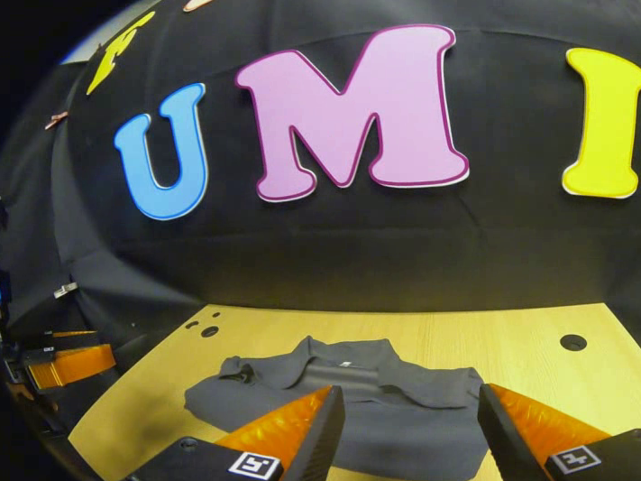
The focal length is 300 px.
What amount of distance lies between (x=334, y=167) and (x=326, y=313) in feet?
1.299

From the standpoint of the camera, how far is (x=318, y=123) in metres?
0.422

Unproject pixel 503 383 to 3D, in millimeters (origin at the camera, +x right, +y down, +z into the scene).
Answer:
(270, 253, 328)

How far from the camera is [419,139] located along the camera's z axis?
0.381m

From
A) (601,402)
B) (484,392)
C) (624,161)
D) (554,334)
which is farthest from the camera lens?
(554,334)

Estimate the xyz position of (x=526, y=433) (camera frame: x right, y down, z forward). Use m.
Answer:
(0.070, 0.081, 0.062)

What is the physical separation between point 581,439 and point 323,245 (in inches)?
20.43

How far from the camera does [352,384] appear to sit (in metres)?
0.428

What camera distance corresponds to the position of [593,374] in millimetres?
252

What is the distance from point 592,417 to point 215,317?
0.895 m

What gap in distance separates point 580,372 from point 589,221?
0.299 metres

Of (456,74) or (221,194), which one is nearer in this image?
(456,74)

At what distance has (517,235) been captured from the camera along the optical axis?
0.404m

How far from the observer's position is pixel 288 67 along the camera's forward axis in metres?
0.390

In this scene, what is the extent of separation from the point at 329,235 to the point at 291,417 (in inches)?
17.25

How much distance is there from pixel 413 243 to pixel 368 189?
0.133 meters

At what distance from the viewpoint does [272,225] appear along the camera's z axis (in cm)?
55.9

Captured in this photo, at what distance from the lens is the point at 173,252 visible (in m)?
0.701

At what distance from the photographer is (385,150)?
16.07 inches

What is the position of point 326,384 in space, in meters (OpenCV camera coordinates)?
(-0.003, 0.279, 0.446)

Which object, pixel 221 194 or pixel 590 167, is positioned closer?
pixel 590 167

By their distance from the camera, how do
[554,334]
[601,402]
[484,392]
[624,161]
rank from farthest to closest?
[554,334] > [624,161] > [601,402] > [484,392]

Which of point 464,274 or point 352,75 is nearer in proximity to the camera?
point 352,75
